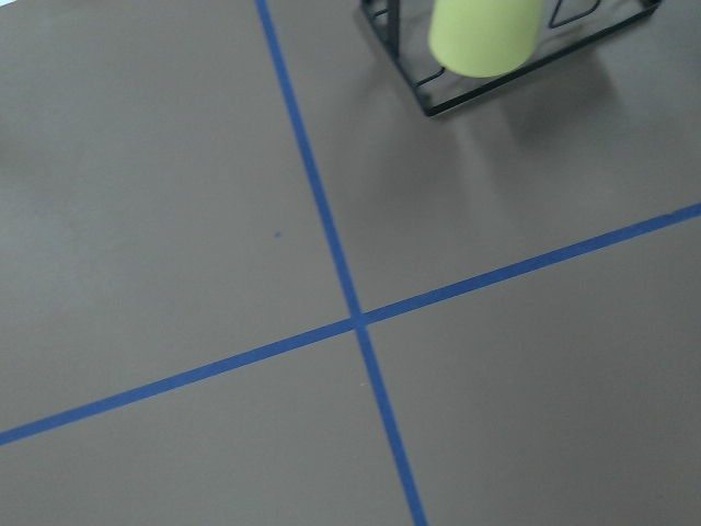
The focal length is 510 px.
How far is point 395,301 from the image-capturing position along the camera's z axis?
1.377ft

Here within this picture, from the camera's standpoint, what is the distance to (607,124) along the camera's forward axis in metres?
0.433

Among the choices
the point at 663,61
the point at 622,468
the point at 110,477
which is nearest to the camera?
the point at 622,468

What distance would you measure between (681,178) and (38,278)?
55.5 cm

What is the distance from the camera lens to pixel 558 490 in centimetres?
38.7

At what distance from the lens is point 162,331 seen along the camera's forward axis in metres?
0.429

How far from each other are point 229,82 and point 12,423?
34.8 cm

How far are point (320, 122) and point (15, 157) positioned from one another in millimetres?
283

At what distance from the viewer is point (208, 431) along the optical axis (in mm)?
412

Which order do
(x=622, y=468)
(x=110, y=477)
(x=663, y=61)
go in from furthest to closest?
(x=663, y=61) → (x=110, y=477) → (x=622, y=468)

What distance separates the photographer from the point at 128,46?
1.561 ft

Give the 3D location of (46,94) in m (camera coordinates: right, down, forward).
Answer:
(-0.284, -0.159, 0.473)

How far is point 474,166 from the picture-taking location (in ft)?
1.425

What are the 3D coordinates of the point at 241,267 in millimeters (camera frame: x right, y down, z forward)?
(-93, 2, 433)

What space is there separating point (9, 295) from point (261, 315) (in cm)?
22.5

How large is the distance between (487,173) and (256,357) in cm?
24.8

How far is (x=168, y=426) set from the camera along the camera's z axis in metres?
0.415

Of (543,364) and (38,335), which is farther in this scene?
(38,335)

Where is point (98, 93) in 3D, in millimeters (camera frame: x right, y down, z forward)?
(-234, -159, 470)

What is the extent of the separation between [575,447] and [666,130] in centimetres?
27.4

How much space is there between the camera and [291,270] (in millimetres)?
430

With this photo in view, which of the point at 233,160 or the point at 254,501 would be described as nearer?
the point at 254,501
